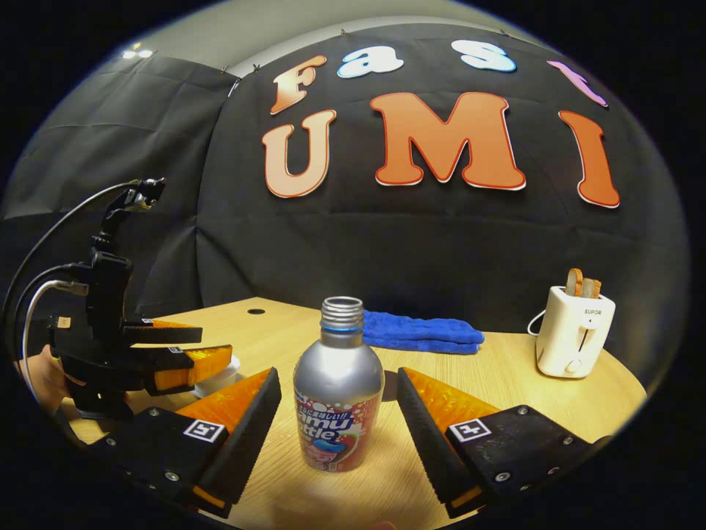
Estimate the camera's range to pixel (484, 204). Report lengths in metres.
0.468 metres
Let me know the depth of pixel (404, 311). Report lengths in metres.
0.618 metres
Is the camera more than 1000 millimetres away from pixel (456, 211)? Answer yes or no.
no
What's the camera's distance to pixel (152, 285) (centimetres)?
65.3 centimetres
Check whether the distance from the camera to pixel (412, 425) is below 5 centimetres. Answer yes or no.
no
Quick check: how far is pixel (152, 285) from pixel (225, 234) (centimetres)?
38.4 centimetres
